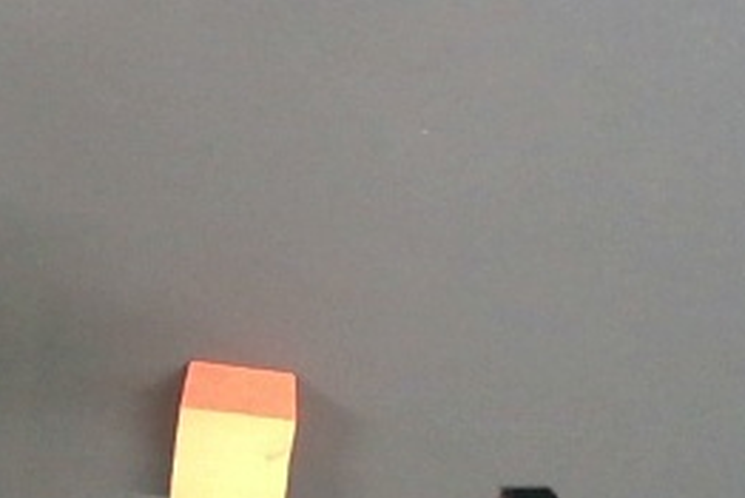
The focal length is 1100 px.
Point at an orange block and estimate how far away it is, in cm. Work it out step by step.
Pixel: (234, 433)
Edge pixels: (179, 437), (291, 451)
Span in pixels = √((291 − 179)² + (451 − 437)²) = 113 px
Real span ≈ 5.9 cm
Distance = focal length × real span ÷ span in pixels = 1100 × 5.9 ÷ 113 = 57.4 cm
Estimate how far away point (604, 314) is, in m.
0.61
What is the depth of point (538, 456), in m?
0.63
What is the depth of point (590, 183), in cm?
60.0
